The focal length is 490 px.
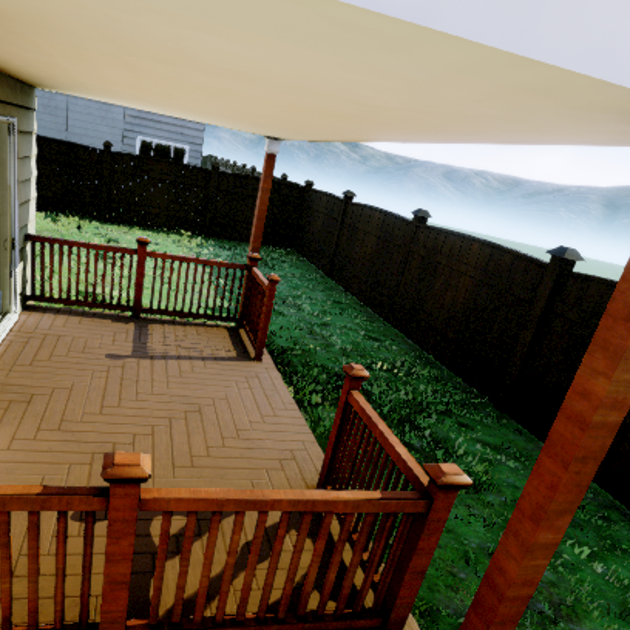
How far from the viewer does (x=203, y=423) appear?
4.16 meters

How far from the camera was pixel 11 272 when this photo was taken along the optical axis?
5198mm

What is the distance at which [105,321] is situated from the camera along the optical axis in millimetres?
5958

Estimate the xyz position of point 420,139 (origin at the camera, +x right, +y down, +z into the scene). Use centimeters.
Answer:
(64, -108, 334)

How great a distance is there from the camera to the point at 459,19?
110 centimetres

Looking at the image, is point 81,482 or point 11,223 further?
point 11,223

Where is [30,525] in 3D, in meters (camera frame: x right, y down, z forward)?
(-1.11, 0.82, 1.74)

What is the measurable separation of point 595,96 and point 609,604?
3.73 meters

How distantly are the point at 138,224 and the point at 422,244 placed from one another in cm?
952

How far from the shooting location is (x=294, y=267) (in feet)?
45.8

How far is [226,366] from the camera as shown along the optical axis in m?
5.46

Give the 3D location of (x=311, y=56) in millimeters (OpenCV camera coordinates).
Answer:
(-23, -744, 1537)

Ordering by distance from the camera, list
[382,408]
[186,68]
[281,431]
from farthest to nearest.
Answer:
[382,408] → [281,431] → [186,68]

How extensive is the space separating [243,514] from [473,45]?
5.87 feet

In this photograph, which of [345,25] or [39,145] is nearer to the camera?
[345,25]

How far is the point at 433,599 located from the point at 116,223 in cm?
1439

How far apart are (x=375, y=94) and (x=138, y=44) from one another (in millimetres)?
893

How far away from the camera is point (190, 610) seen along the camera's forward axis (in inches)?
92.7

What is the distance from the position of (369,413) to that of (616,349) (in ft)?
5.23

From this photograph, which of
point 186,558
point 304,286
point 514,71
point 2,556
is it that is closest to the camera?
point 514,71

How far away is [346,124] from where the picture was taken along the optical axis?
326 cm

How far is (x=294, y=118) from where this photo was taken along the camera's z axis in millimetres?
3513

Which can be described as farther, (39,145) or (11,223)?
(39,145)
